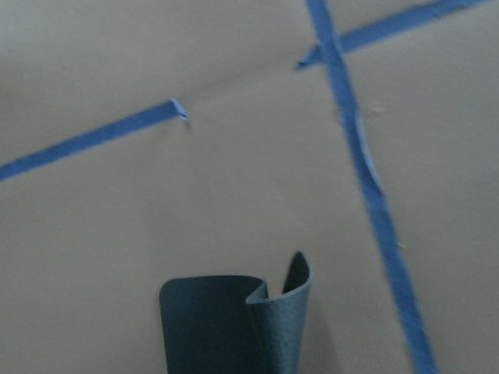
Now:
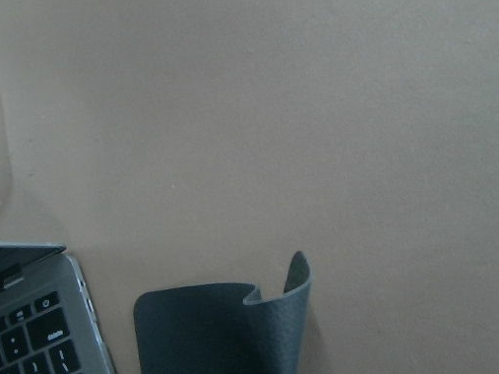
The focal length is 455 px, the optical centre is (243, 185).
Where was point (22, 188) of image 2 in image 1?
out of view
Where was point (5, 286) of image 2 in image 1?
out of view
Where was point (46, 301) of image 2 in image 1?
out of view
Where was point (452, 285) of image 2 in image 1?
[107, 25]
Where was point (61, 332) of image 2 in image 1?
out of view
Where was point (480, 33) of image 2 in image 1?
out of view
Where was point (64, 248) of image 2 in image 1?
out of view
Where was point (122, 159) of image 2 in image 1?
out of view
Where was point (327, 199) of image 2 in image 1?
out of view
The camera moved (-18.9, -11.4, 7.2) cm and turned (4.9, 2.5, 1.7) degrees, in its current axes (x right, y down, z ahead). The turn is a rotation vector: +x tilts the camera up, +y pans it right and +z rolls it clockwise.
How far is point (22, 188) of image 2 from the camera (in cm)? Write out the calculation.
Match in image 1: out of view, so can't triangulate
Depth: about 27.8 cm
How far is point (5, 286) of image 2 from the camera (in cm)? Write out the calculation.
Match in image 1: out of view, so can't triangulate
Depth: about 26.7 cm
